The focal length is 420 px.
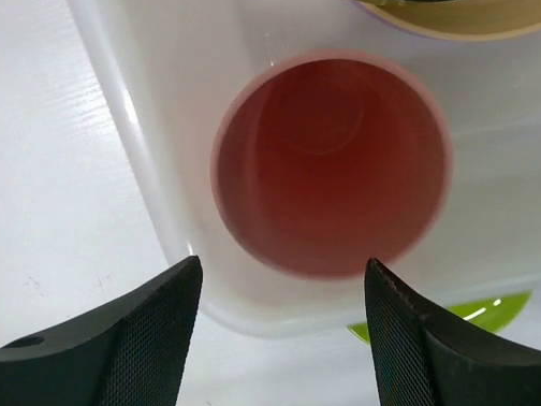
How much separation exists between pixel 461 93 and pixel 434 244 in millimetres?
119

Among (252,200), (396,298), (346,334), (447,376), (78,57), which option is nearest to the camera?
(447,376)

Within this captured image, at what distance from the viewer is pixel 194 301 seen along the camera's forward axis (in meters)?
0.14

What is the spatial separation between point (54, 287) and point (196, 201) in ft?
0.79

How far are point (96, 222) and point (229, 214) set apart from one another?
0.19m

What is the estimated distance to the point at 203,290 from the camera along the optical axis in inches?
7.33

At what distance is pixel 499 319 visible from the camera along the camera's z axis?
12.23 inches

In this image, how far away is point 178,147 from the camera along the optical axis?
162 mm

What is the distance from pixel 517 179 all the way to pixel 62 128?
0.29 meters

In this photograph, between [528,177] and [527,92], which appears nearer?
[528,177]

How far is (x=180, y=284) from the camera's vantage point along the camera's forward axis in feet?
0.40

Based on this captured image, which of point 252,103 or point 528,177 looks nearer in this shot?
point 252,103

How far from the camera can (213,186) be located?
0.514 ft

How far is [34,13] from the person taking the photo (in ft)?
0.86

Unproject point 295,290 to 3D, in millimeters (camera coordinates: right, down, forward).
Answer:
(12, 40, 192)

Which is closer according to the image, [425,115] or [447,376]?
[447,376]

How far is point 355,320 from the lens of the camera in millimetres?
185

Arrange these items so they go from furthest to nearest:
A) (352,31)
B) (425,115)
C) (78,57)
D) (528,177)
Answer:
(78,57)
(352,31)
(528,177)
(425,115)

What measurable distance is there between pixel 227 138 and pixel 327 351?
0.26 meters

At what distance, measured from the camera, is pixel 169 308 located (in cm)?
11.2

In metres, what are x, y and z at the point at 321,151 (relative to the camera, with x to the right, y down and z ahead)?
(0.034, -0.033, 0.276)

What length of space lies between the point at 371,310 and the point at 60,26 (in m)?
0.25

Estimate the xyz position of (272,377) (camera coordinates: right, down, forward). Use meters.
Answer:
(0.002, 0.156, 0.371)
